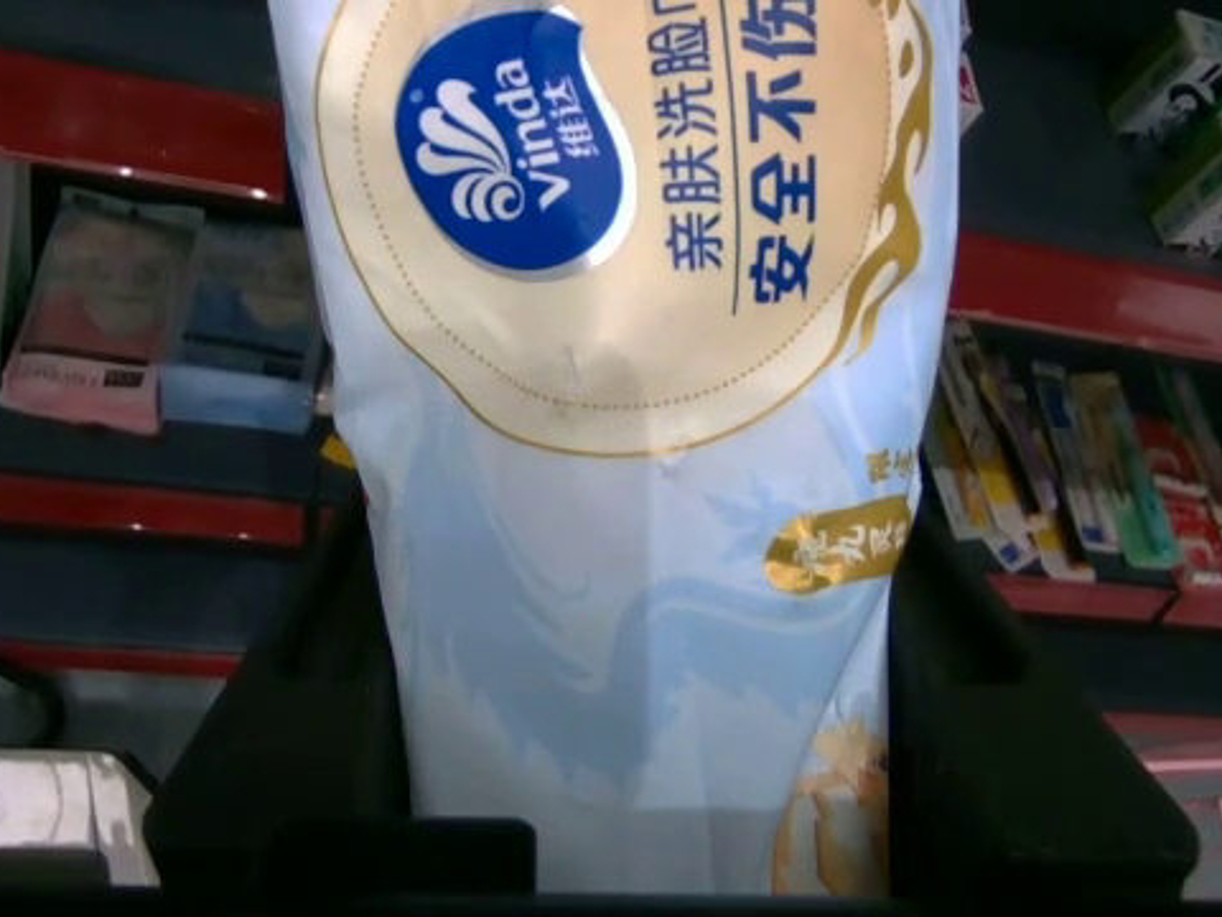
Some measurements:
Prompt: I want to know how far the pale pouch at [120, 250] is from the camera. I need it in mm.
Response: Approximately 707 mm

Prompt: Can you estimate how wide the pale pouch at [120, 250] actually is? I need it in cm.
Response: Approximately 11.6 cm

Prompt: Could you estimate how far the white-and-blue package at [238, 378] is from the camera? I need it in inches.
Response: Approximately 26.7 in

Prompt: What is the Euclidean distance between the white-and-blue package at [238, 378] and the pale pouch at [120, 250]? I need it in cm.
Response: Approximately 16.0 cm

